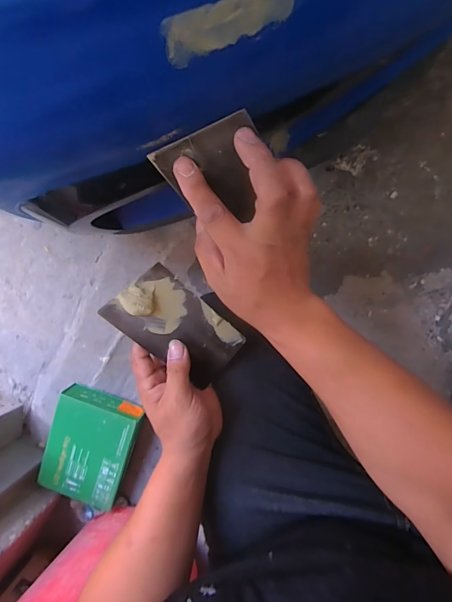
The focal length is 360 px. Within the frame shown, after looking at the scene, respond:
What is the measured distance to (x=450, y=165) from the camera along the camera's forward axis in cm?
61.5

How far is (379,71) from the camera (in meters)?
0.323

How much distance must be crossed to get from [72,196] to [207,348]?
0.220 meters

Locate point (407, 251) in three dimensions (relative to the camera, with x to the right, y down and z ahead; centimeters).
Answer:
(33.1, -9.0, 65.0)

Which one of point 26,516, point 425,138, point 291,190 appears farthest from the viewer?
point 26,516

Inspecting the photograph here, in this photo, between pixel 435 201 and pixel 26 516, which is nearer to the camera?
pixel 435 201

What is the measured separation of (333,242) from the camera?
0.674m

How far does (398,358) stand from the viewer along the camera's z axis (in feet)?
2.220

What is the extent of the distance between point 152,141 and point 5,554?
0.774m

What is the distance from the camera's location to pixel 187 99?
0.216m

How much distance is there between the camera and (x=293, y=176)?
259mm

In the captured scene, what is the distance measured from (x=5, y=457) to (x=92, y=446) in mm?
198

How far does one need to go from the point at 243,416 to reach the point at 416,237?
0.477m

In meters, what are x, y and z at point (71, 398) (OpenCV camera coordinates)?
(-0.312, 0.196, 0.716)

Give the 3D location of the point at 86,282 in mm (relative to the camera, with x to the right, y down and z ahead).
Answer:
(-308, -40, 784)

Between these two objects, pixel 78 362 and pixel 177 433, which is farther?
pixel 78 362

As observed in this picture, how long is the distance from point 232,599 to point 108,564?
18.1cm

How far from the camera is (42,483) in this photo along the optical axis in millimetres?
751

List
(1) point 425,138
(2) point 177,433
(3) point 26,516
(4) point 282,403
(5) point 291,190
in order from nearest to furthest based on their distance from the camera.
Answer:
(5) point 291,190 < (2) point 177,433 < (4) point 282,403 < (1) point 425,138 < (3) point 26,516

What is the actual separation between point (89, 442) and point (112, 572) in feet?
1.382

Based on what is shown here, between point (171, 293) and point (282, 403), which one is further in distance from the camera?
point (282, 403)

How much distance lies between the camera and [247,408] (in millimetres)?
398

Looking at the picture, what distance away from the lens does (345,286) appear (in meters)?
0.679
